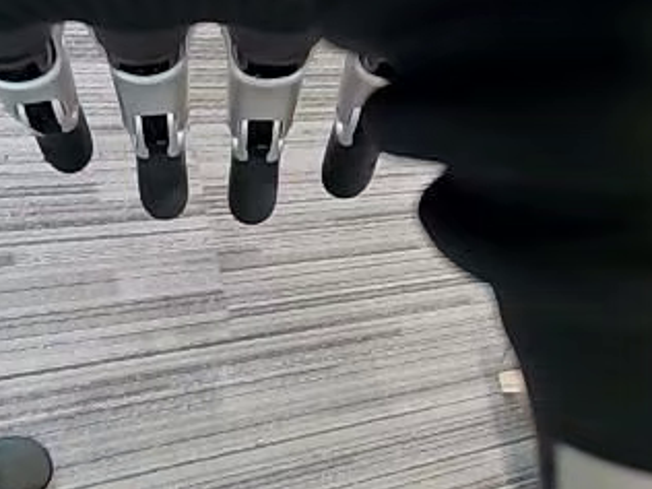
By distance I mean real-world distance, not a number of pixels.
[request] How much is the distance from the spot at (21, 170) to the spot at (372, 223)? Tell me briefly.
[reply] Looks like 35.8 cm.
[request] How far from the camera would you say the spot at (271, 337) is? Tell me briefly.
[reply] The depth is 62.2 cm.
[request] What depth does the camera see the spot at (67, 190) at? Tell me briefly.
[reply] Around 55.5 cm.
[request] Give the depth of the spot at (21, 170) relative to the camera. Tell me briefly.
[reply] Depth: 55.0 cm.
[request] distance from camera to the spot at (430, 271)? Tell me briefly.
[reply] The spot at (430, 271) sits about 73.3 cm away.
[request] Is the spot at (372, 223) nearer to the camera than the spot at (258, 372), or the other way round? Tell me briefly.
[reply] That's the spot at (258, 372).
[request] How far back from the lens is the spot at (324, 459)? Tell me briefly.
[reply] Looks like 62.7 cm.
